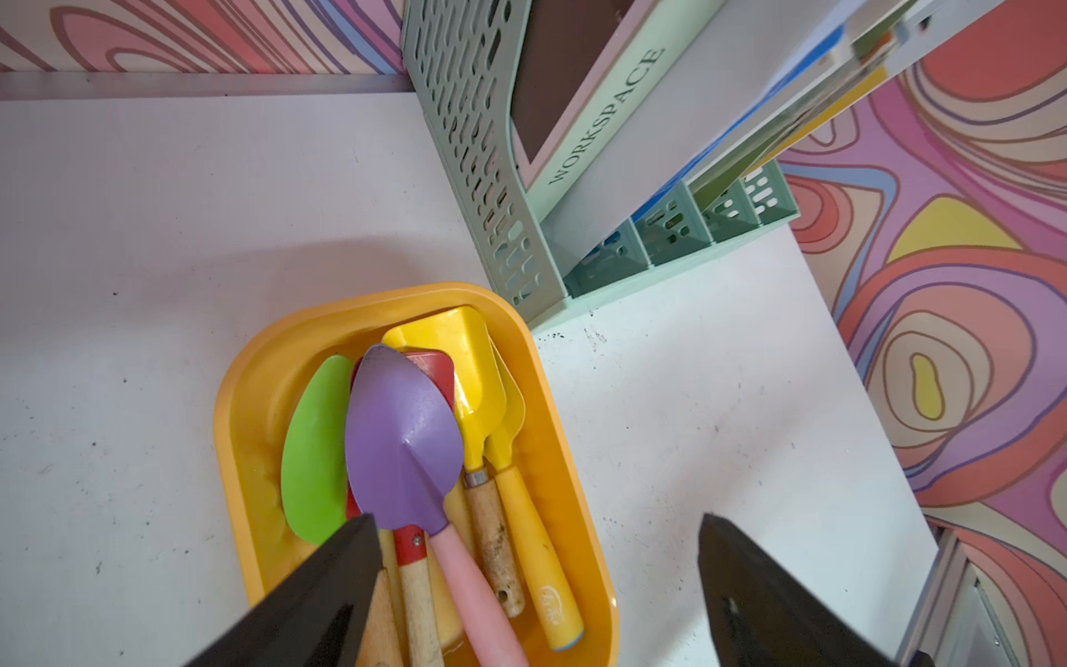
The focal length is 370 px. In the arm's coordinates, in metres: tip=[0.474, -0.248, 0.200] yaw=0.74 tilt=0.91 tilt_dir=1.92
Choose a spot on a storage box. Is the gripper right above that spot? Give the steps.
Storage box: at (230, 415)
Spot straight below the gripper: (423, 499)
Error right in the picture ≈ -0.094 m
Error up in the picture ≈ 0.037 m
Picture right, in the arm's axes = (cos(yaw), sin(yaw)) = (cos(0.74), sin(0.74)) = (0.738, 0.674)
Picture up, in the arm's axes = (-sin(yaw), cos(yaw)) = (-0.674, 0.738)
Move = error right * picture right + error up * picture up = -0.094 * (0.738, 0.674) + 0.037 * (-0.674, 0.738) = (-0.094, -0.036) m
Target = tip + move = (0.474, -0.248) + (-0.094, -0.036) = (0.380, -0.284) m
Length of the move = sqrt((-0.094)^2 + (-0.036)^2) = 0.101 m
Lined up (within 0.02 m)? 0.101 >= 0.02, so no
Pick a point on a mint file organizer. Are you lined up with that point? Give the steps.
Mint file organizer: at (490, 173)
Spot straight below the gripper: (423, 499)
Error right in the picture ≈ 0.019 m
Error up in the picture ≈ 0.200 m
Picture right, in the arm's axes = (cos(yaw), sin(yaw)) = (cos(0.74), sin(0.74)) = (0.738, 0.674)
Picture up, in the arm's axes = (-sin(yaw), cos(yaw)) = (-0.674, 0.738)
Move = error right * picture right + error up * picture up = 0.019 * (0.738, 0.674) + 0.200 * (-0.674, 0.738) = (-0.121, 0.160) m
Target = tip + move = (0.474, -0.248) + (-0.121, 0.160) = (0.353, -0.088) m
Length of the move = sqrt((-0.121)^2 + 0.160^2) = 0.201 m
Lined up (within 0.02 m)? 0.201 >= 0.02, so no
